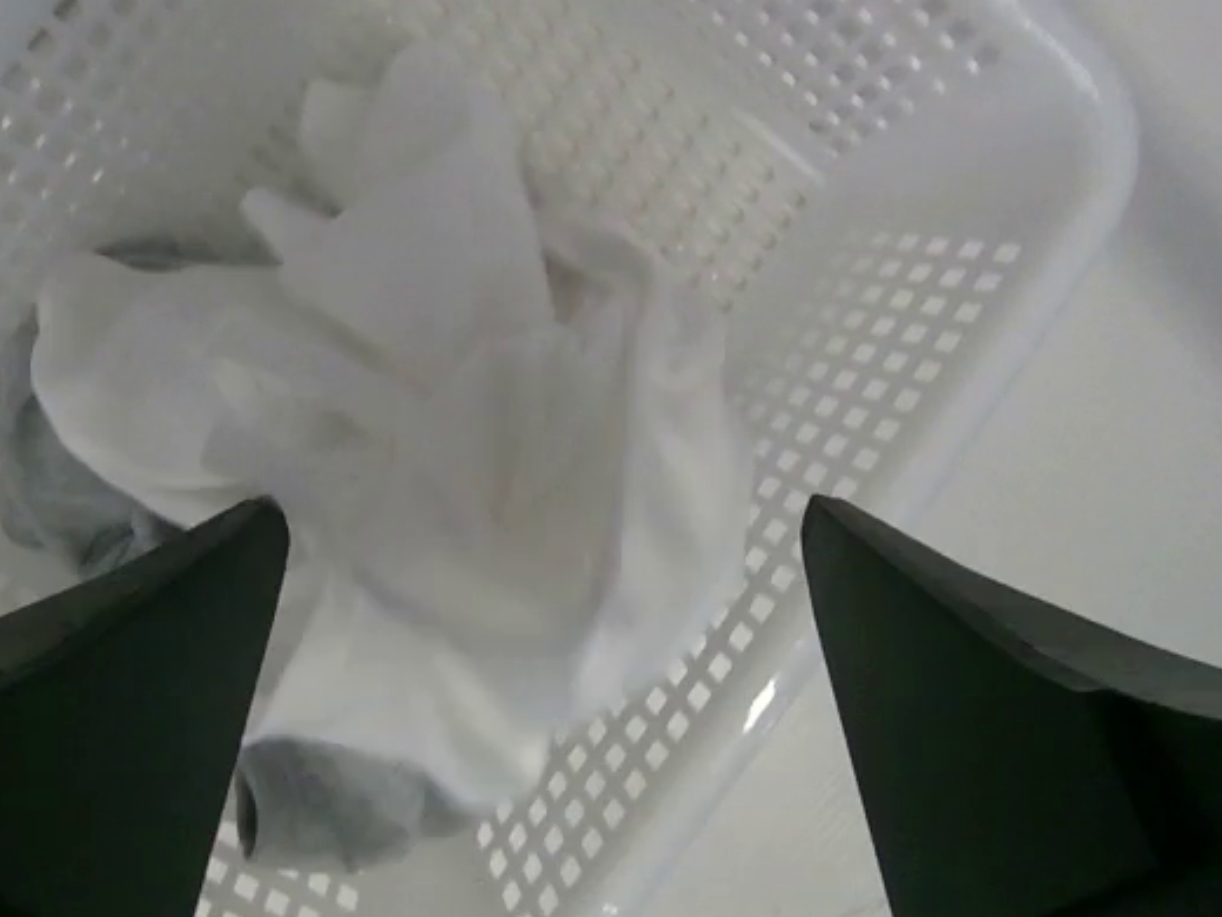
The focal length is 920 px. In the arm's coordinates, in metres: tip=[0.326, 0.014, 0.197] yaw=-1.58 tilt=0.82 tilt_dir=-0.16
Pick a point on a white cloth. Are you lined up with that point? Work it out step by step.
White cloth: pixel (470, 385)
Spot straight below the gripper: (489, 447)
Gap right in the image ≈ -0.004 m
Gap up in the image ≈ 0.016 m
Image right, in the arm's axes = (cos(yaw), sin(yaw)) = (cos(-1.58), sin(-1.58)) = (-0.009, -1.000)
Image up, in the arm's axes = (-sin(yaw), cos(yaw)) = (1.000, -0.009)
Move = gap right × image right + gap up × image up = -0.004 × (-0.009, -1.000) + 0.016 × (1.000, -0.009) = (0.016, 0.004) m
Goal = tip + move = (0.326, 0.014) + (0.016, 0.004) = (0.342, 0.018) m
Distance to move = √(0.016² + 0.004²) = 0.016 m
Lined up (within 0.02 m)? 0.016 < 0.02, so yes
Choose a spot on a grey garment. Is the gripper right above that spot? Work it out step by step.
Grey garment: pixel (329, 807)
Spot straight below the gripper: (489, 447)
Gap right in the image ≈ -0.046 m
Gap up in the image ≈ -0.111 m
Image right, in the arm's axes = (cos(yaw), sin(yaw)) = (cos(-1.58), sin(-1.58)) = (-0.009, -1.000)
Image up, in the arm's axes = (-sin(yaw), cos(yaw)) = (1.000, -0.009)
Move = gap right × image right + gap up × image up = -0.046 × (-0.009, -1.000) + (-0.111) × (1.000, -0.009) = (-0.111, 0.047) m
Goal = tip + move = (0.326, 0.014) + (-0.111, 0.047) = (0.215, 0.061) m
Distance to move = √((-0.111)² + 0.047²) = 0.121 m
Lined up (within 0.02 m)? 0.121 ≥ 0.02, so no
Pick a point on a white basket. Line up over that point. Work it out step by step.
White basket: pixel (777, 55)
Spot straight below the gripper: (489, 447)
Gap right in the image ≈ 0.102 m
Gap up in the image ≈ 0.123 m
Image right, in the arm's axes = (cos(yaw), sin(yaw)) = (cos(-1.58), sin(-1.58)) = (-0.009, -1.000)
Image up, in the arm's axes = (-sin(yaw), cos(yaw)) = (1.000, -0.009)
Move = gap right × image right + gap up × image up = 0.102 × (-0.009, -1.000) + 0.123 × (1.000, -0.009) = (0.122, -0.103) m
Goal = tip + move = (0.326, 0.014) + (0.122, -0.103) = (0.448, -0.089) m
Distance to move = √(0.122² + (-0.103)²) = 0.160 m
Already lined up (within 0.02 m)? 0.160 ≥ 0.02, so no
